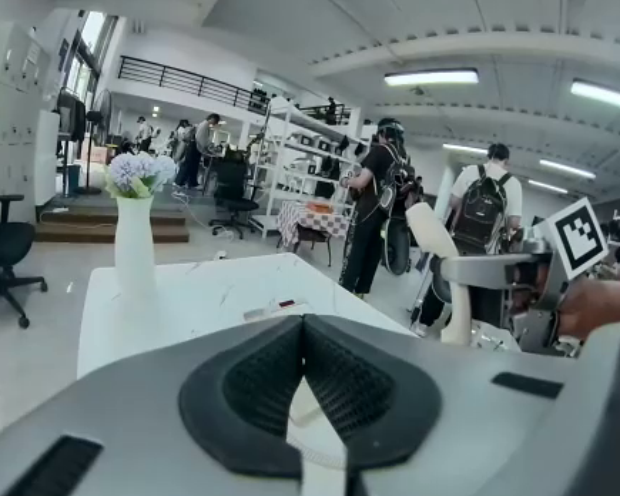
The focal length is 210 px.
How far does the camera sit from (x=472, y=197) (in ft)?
4.34

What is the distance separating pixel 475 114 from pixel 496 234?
3.14 metres

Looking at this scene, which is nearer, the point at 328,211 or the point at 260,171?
the point at 328,211

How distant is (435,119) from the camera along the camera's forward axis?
3.53 m

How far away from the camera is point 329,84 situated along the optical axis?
10.740 feet

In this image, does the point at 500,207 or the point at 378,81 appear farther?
the point at 378,81

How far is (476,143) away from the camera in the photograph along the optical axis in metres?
4.07

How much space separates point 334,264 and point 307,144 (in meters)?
1.92

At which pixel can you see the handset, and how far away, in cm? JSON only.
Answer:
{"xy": [426, 228], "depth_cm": 23.3}

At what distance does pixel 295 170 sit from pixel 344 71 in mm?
1753

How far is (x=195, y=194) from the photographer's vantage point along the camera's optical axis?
3404 mm

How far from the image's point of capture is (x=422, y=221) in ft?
0.78

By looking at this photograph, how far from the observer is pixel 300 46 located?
2.30 metres

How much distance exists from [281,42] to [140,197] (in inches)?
133.79

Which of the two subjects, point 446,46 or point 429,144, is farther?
point 429,144

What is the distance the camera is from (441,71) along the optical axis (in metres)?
1.67

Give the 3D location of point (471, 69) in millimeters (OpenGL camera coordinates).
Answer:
(1709, 1772, -1454)

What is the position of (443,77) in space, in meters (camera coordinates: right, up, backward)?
(1.540, 1.846, -1.729)
